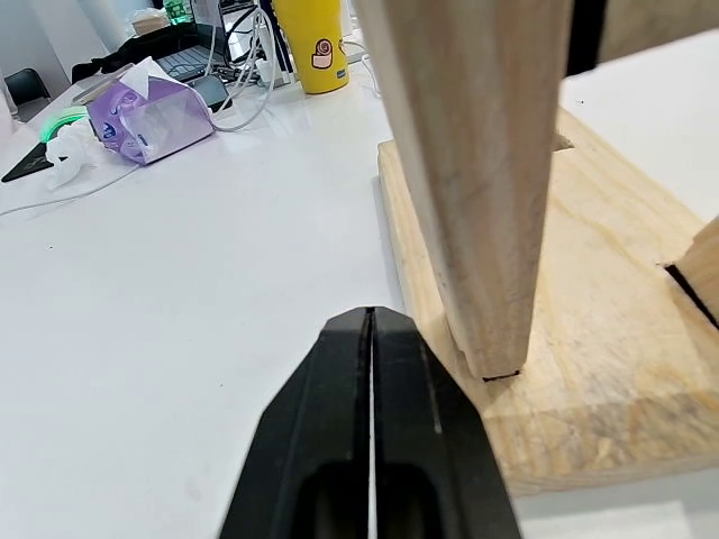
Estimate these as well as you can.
- estimated depth of point (146, 66): 42 cm.
- range to point (610, 466): 9 cm.
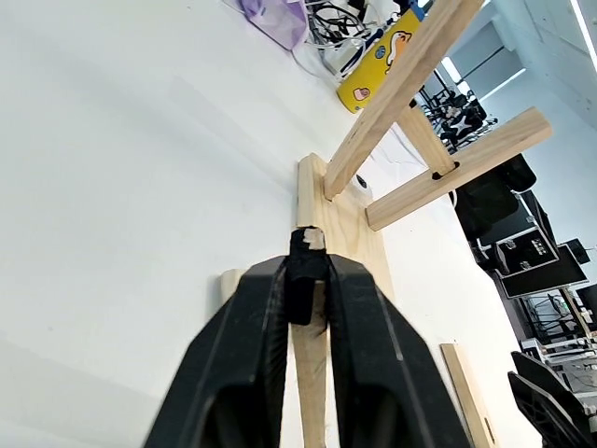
- estimated depth of point (12, 42): 18 cm.
- range to point (392, 203): 37 cm.
